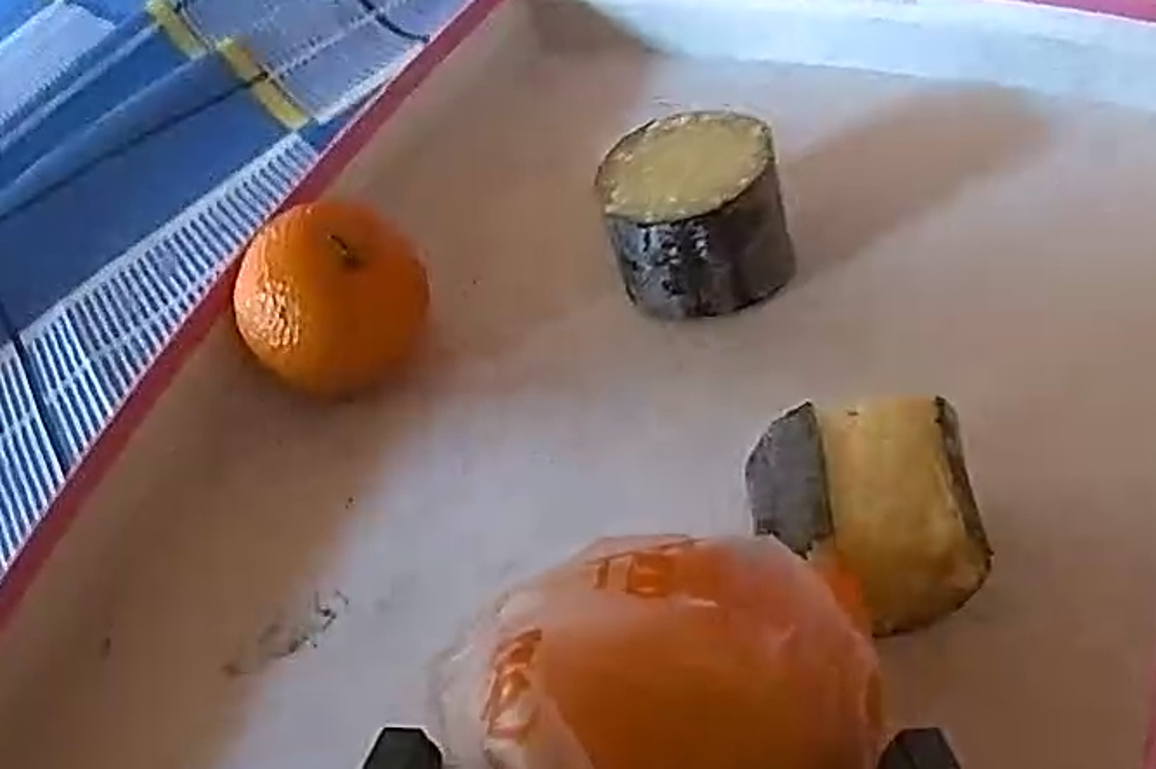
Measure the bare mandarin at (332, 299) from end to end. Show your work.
Actual size ≈ 3.9 cm
Opposite edges: (273, 376), (392, 223)
Apparent size = sqrt((392 - 273)^2 + (376 - 223)^2) = 194 px
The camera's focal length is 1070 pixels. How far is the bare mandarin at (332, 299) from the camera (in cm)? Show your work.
Depth = focal length * actual size / apparent size = 1070 * 3.9 / 194 = 21.5 cm
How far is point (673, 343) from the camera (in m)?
0.209
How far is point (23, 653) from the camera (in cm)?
17.7
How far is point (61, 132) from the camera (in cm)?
33.4
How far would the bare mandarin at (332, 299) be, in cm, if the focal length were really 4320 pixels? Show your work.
Depth = focal length * actual size / apparent size = 4320 * 3.9 / 194 = 86.8 cm
